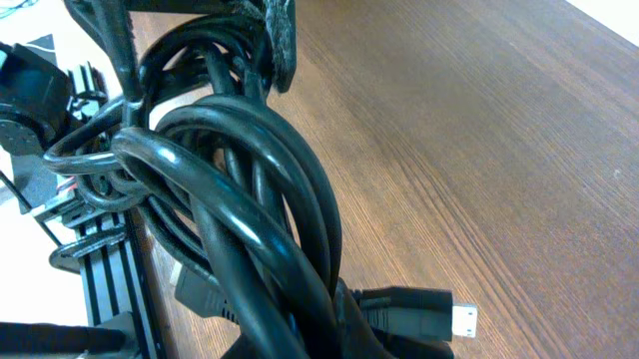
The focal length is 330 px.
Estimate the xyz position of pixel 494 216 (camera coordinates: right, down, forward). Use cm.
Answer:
(20.6, 4.5, 37.3)

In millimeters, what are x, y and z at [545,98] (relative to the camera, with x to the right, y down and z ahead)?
(317, -111, 445)

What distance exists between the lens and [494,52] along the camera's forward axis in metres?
0.493

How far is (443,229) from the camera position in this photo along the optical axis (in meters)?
0.371

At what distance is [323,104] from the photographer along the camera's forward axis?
47.1cm

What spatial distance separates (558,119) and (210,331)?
0.505m

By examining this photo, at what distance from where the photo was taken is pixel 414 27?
53.2 centimetres

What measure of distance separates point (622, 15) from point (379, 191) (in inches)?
18.20

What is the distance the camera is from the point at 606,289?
328 mm

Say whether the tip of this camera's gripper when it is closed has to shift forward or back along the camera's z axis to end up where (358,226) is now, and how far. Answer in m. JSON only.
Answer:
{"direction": "forward", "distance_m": 0.285}

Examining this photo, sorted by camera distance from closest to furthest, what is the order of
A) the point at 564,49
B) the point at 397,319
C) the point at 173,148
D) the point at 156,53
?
the point at 173,148 < the point at 397,319 < the point at 156,53 < the point at 564,49

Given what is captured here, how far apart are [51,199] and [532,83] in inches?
25.44

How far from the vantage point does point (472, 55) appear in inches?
19.41

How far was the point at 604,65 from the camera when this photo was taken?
463 millimetres

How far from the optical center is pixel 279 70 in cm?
11.8

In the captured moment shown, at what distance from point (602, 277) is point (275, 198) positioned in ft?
1.345

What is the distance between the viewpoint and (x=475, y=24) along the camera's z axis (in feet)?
1.719

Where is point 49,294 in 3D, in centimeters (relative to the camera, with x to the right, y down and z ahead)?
(-31.1, 13.6, 37.3)

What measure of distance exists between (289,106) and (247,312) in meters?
0.431

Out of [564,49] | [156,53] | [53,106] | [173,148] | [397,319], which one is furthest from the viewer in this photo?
[564,49]

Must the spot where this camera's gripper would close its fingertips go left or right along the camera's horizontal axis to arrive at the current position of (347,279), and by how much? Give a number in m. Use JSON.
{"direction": "right", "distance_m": 0.034}

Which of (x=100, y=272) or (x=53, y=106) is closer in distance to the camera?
(x=53, y=106)

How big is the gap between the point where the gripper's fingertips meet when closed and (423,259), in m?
0.293

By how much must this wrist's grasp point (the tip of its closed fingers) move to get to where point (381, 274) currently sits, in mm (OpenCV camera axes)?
(71, 71, 258)

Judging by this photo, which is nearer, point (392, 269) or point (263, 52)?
point (263, 52)

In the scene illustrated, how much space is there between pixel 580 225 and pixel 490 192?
3.87 inches

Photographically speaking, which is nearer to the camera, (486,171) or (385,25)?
(486,171)
